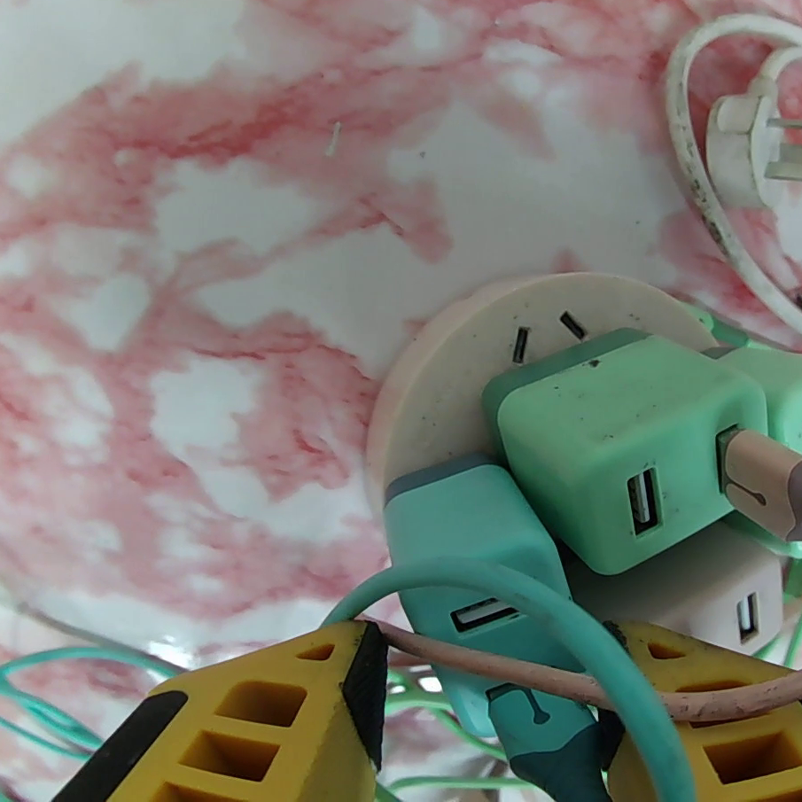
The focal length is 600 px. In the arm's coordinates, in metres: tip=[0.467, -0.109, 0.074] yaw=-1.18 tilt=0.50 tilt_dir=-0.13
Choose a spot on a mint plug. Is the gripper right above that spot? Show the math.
Mint plug: pixel (611, 445)
Where the gripper would land: (456, 626)
Error right in the image ≈ 0.026 m
Error up in the image ≈ 0.031 m
Image right, in the arm's axes = (cos(yaw), sin(yaw)) = (cos(-1.18), sin(-1.18)) = (0.381, -0.925)
Image up, in the arm's axes = (-sin(yaw), cos(yaw)) = (0.925, 0.381)
Move = error right · image right + error up · image up = 0.026 · (0.381, -0.925) + 0.031 · (0.925, 0.381) = (0.039, -0.012) m
New position = tip + move = (0.467, -0.109) + (0.039, -0.012) = (0.506, -0.121) m
Distance to move = √(0.039² + (-0.012)²) = 0.041 m
Lined up (within 0.02 m)? 0.041 ≥ 0.02, so no
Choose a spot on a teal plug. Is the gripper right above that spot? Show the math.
Teal plug: pixel (471, 533)
Where the gripper would land: (456, 626)
Error right in the image ≈ 0.005 m
Error up in the image ≈ 0.014 m
Image right, in the arm's axes = (cos(yaw), sin(yaw)) = (cos(-1.18), sin(-1.18)) = (0.381, -0.925)
Image up, in the arm's axes = (-sin(yaw), cos(yaw)) = (0.925, 0.381)
Move = error right · image right + error up · image up = 0.005 · (0.381, -0.925) + 0.014 · (0.925, 0.381) = (0.015, 0.001) m
New position = tip + move = (0.467, -0.109) + (0.015, 0.001) = (0.482, -0.108) m
Distance to move = √(0.015² + 0.001²) = 0.015 m
Lined up (within 0.02 m)? 0.015 < 0.02, so yes
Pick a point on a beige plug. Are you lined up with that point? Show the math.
Beige plug: pixel (719, 595)
Where the gripper would land: (456, 626)
Error right in the image ≈ 0.049 m
Error up in the image ≈ -0.001 m
Image right, in the arm's axes = (cos(yaw), sin(yaw)) = (cos(-1.18), sin(-1.18)) = (0.381, -0.925)
Image up, in the arm's axes = (-sin(yaw), cos(yaw)) = (0.925, 0.381)
Move = error right · image right + error up · image up = 0.049 · (0.381, -0.925) + (-0.001) · (0.925, 0.381) = (0.018, -0.046) m
New position = tip + move = (0.467, -0.109) + (0.018, -0.046) = (0.485, -0.155) m
Distance to move = √(0.018² + (-0.046)²) = 0.049 m
Lined up (within 0.02 m)? 0.049 ≥ 0.02, so no
